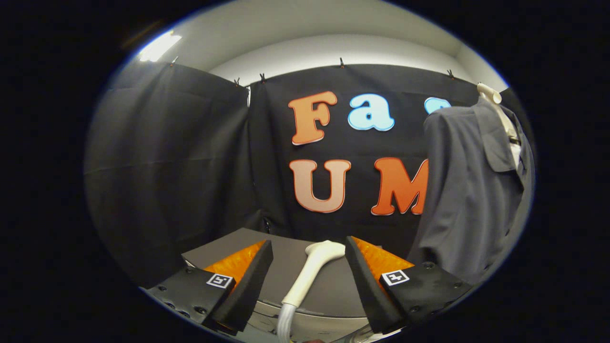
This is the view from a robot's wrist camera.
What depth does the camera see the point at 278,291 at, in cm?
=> I'd estimate 23.7 centimeters.
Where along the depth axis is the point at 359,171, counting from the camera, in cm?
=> 75.3 centimeters from the camera.
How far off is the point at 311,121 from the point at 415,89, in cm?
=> ~68.1 centimeters
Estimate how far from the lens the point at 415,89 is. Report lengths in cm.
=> It's 59.3 centimeters away.
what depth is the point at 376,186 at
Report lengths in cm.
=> Looks like 72.5 centimeters.
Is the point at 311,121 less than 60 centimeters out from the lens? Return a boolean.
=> False
